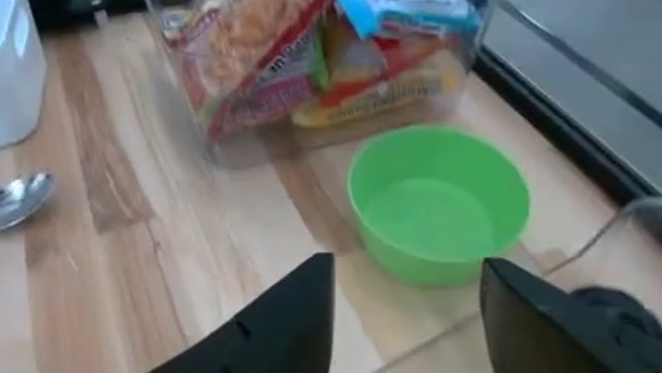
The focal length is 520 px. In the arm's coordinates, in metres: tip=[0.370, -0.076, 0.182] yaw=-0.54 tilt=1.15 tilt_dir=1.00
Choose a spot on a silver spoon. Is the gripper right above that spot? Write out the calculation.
Silver spoon: at (8, 206)
Going straight down, the gripper lands: below the image
Offset right in the image ≈ -0.234 m
Offset up in the image ≈ 0.171 m
Image right, in the arm's axes = (cos(yaw), sin(yaw)) = (cos(-0.54), sin(-0.54)) = (0.858, -0.514)
Image up, in the arm's axes = (-sin(yaw), cos(yaw)) = (0.514, 0.858)
Move = offset right × image right + offset up × image up = -0.234 × (0.858, -0.514) + 0.171 × (0.514, 0.858) = (-0.113, 0.267) m
Goal = tip + move = (0.370, -0.076) + (-0.113, 0.267) = (0.257, 0.191) m
Length of the move = √((-0.113)² + 0.267²) = 0.290 m
Lined up (within 0.02 m)? 0.290 ≥ 0.02, so no
